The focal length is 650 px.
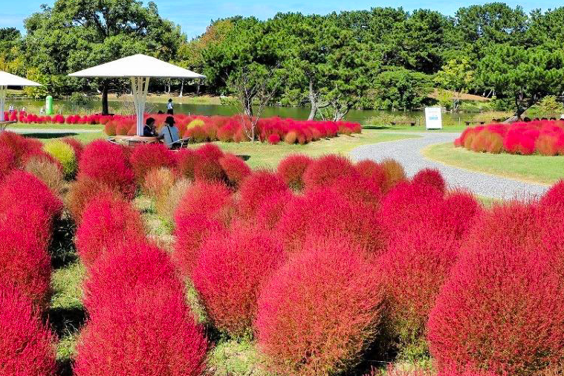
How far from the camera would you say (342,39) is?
41.3 m

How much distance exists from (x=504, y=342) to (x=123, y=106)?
126ft

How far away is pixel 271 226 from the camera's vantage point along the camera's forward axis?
7153 mm

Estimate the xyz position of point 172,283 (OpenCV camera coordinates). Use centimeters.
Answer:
(-79, 68, 466)

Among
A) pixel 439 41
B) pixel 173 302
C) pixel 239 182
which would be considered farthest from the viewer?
pixel 439 41

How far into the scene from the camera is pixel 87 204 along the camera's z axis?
8.13 metres

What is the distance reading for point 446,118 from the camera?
4283 centimetres

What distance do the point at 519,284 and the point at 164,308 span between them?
2107mm

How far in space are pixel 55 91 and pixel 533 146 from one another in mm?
41456

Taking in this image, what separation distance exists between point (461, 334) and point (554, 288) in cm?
67

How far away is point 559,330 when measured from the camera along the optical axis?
154 inches

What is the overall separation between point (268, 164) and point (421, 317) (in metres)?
11.9

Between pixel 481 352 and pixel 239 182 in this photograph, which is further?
pixel 239 182

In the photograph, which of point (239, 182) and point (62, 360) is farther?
point (239, 182)

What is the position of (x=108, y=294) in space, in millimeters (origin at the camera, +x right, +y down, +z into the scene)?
(-1186, 726, 4444)

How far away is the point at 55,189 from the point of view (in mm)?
10535

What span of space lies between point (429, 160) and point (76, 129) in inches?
672

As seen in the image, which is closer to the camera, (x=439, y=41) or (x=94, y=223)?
(x=94, y=223)

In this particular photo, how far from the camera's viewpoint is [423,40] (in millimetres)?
67974

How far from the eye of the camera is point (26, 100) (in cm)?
5618

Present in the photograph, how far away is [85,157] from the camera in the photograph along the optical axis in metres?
11.2

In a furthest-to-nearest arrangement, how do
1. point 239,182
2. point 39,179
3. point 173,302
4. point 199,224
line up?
1. point 239,182
2. point 39,179
3. point 199,224
4. point 173,302

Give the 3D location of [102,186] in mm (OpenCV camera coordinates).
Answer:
(-2582, -29, 9344)
